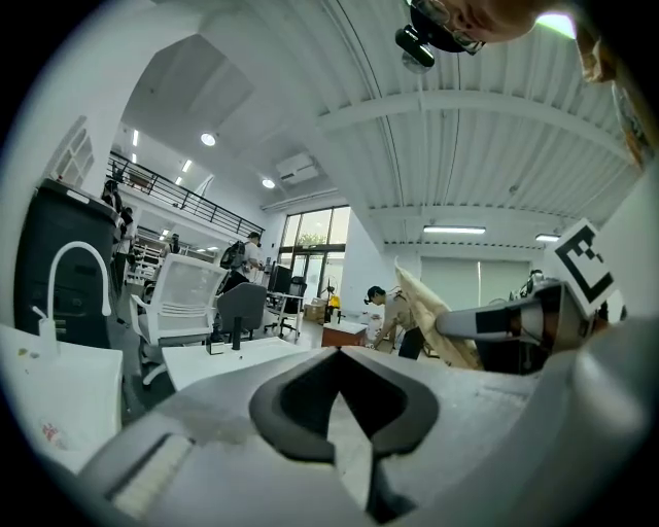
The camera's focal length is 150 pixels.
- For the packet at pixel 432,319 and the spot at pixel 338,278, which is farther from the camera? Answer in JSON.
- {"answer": "spot at pixel 338,278"}
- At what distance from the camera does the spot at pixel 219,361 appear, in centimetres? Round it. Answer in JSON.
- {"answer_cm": 50}
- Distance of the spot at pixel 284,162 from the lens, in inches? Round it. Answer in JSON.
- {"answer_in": 187}
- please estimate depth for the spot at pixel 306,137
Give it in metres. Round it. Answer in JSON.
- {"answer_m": 1.31}
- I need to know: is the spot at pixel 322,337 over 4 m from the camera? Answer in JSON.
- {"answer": false}
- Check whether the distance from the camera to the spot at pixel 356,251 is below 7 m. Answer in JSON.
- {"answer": true}
